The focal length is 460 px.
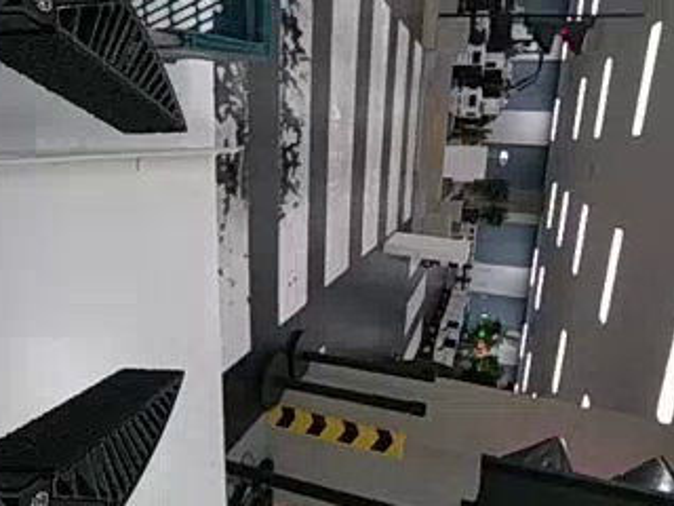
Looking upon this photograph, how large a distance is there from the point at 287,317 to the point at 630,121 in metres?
5.479

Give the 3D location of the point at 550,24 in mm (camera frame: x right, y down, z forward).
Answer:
(2626, -2810, 5489)

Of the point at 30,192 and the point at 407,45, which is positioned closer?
the point at 30,192

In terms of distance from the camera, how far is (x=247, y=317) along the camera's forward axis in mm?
2294

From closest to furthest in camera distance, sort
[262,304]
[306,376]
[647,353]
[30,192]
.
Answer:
[30,192]
[262,304]
[306,376]
[647,353]

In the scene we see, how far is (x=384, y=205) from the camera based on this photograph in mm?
4805

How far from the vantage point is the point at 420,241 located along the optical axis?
5.221 m

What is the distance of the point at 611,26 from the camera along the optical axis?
7.290 metres

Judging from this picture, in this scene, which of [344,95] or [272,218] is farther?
[344,95]

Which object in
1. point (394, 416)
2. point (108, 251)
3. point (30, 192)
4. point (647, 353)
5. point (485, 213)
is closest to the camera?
point (30, 192)

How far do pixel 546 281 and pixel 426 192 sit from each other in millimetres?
5624

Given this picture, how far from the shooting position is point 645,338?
14.249ft

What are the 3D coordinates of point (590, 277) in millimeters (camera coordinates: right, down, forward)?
(3857, 369, 6816)

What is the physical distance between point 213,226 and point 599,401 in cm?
634.7

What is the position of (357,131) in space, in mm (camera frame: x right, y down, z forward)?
(162, -965, 3632)

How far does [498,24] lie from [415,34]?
424.1 cm

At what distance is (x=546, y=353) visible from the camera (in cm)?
950.9

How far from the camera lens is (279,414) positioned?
8.667 ft

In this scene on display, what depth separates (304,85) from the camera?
260.3 centimetres

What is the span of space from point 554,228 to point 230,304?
1057.4 centimetres

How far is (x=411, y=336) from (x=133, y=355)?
7.758 metres

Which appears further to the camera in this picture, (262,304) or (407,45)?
(407,45)

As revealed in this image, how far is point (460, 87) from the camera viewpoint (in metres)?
8.422
